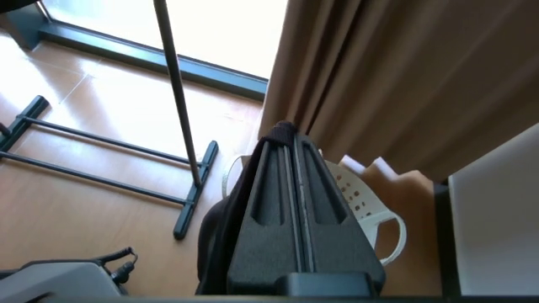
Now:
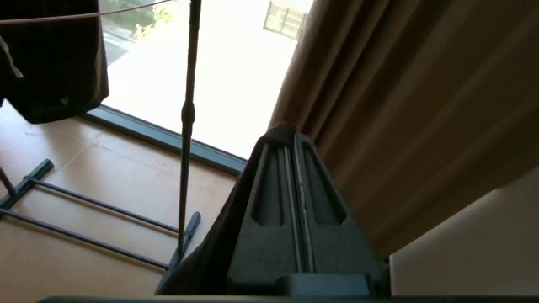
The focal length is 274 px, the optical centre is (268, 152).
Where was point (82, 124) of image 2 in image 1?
[74, 56]
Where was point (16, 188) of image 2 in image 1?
[9, 128]
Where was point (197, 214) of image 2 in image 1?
[214, 143]
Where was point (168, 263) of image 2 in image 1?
[185, 198]
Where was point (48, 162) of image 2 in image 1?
[41, 98]
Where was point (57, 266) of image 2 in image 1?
[66, 207]
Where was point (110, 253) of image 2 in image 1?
[121, 191]
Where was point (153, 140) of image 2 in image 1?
[157, 67]
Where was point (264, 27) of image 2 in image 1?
out of view
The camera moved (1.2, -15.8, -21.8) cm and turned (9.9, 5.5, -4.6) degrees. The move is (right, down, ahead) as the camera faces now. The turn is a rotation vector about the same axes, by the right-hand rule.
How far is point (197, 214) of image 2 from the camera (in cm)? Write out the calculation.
Match in image 1: (214, 143)
Lens distortion: small
Corrected for the turn = (214, 143) rotated by (-9.9, -5.5, 4.6) degrees = (184, 185)
Shift in y = 185 - 214 = -29 px
Pixels from centre = 185 - 152 = 33 px
Depth = (focal length × move down - pixels from centre × move ahead) / shift = (274 × (-15.8) - 33 × (-21.8)) / (-29) = (-4329.2 - (-719.4)) / (-29) = -3609.8 / (-29) = 124.5 cm
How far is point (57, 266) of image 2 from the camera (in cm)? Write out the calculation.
Match in image 1: (66, 207)
Lens distortion: small
Corrected for the turn = (66, 207) rotated by (-9.9, -5.5, 4.6) degrees = (4, 245)
Shift in x = 4 - 57 = -53 px
Pixels from centre = 4 - 268 = -264 px
Depth = (focal length × move right - pixels from centre × move ahead) / shift = (274 × 1.2 - (-264) × (-21.8)) / (-53) = (328.8 - 5755.2) / (-53) = -5426.4 / (-53) = 102.4 cm
